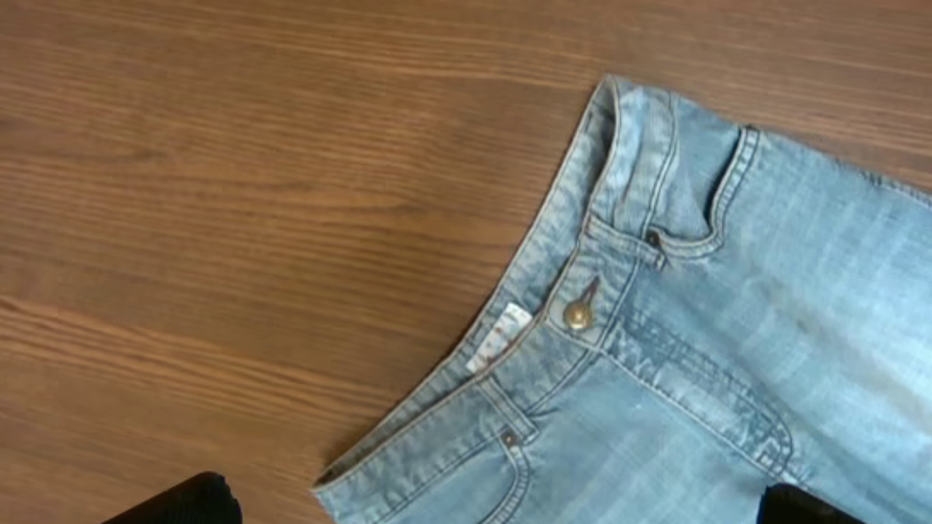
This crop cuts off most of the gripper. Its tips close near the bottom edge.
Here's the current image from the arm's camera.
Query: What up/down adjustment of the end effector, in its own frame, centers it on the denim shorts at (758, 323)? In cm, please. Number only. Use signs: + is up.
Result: -8.6
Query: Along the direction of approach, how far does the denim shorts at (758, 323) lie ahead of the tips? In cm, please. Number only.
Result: 23.2
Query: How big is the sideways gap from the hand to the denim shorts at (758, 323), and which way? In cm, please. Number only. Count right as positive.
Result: 16.2
